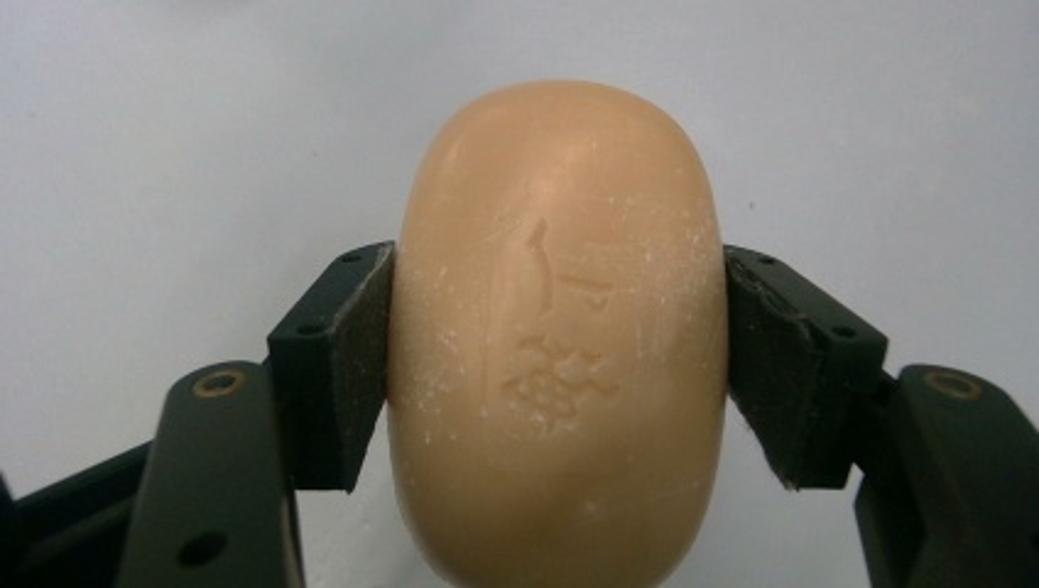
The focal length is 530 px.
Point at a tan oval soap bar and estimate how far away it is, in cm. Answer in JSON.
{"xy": [557, 319], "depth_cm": 8.0}
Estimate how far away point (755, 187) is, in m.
0.172
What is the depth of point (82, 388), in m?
0.162
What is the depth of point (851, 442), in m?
0.075
